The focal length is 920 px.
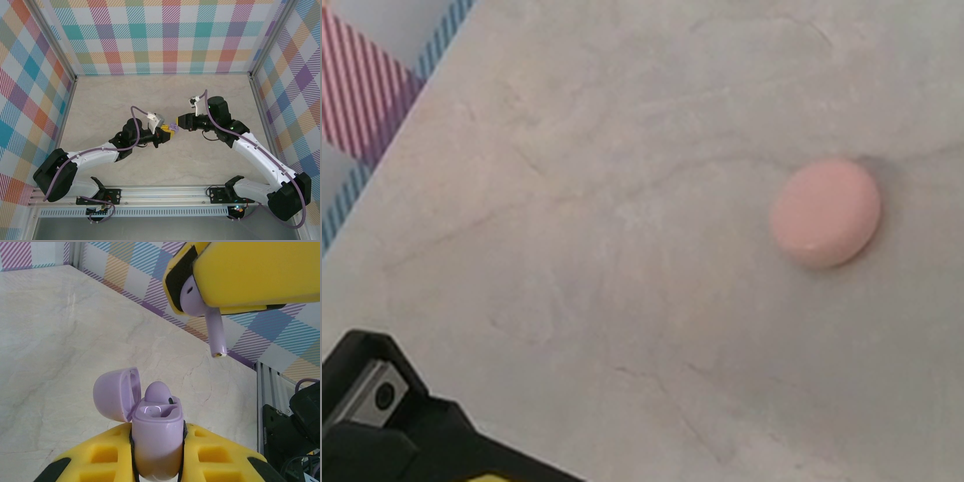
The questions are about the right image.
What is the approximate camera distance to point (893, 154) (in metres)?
0.41

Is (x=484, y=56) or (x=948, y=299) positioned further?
(x=484, y=56)

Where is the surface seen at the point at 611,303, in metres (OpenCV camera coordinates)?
(-0.017, 0.033, 0.476)

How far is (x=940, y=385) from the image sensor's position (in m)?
0.35

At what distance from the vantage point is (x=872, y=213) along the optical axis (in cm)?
39.0

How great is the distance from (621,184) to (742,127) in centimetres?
7.8

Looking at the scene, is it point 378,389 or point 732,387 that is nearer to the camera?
point 378,389

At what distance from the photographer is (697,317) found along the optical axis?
43.6cm

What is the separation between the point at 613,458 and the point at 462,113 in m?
0.32

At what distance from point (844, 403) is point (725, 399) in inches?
2.26

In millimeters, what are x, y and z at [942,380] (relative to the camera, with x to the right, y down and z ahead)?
(112, 53, 348)

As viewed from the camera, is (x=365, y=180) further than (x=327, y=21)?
Yes

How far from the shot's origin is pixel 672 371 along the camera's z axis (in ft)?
1.41

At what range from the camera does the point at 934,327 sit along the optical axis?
0.36 metres

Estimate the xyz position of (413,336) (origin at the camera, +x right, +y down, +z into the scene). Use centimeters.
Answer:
(-14.6, 6.1, 57.2)

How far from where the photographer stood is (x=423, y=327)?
22.53 inches

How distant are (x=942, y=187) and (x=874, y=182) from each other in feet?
0.09

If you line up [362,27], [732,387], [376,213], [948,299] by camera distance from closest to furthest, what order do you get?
[948,299], [732,387], [376,213], [362,27]

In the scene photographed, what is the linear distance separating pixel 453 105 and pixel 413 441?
0.53 m

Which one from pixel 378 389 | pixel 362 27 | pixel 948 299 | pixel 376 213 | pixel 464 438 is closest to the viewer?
pixel 464 438

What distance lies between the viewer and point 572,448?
446mm

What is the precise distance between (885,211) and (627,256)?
0.14m

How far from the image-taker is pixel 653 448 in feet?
1.36
